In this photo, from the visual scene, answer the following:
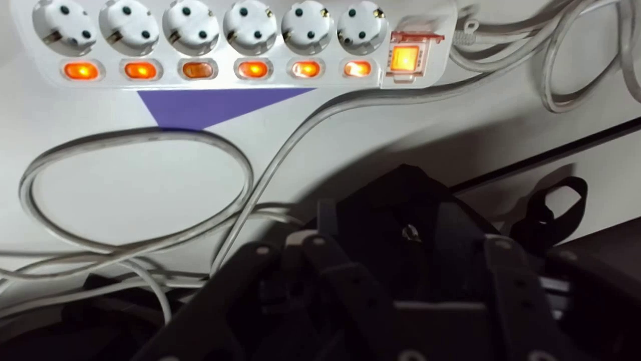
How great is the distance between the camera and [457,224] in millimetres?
144

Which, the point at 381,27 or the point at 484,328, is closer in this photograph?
the point at 484,328

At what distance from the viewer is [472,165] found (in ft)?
1.38

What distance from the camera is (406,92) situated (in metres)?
0.35

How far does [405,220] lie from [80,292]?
1.283ft

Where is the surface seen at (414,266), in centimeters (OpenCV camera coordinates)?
(7.3, 6.7, 29.3)

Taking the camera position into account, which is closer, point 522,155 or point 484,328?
point 484,328

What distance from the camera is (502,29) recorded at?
33.3 cm

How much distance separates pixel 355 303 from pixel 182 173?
32.5cm

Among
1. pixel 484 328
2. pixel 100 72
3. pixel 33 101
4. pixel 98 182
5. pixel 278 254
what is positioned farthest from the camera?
pixel 98 182

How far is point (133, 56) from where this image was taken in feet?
0.89

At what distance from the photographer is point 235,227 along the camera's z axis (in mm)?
408

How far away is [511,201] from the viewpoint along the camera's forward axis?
1.504ft

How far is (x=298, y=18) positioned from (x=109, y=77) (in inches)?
5.92

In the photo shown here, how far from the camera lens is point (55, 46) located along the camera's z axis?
0.27 metres

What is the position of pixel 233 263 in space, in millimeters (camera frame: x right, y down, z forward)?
(-27, 24, 110)

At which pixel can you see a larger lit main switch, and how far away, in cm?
[403,58], 29.8 cm

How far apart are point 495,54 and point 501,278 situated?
30.6 centimetres
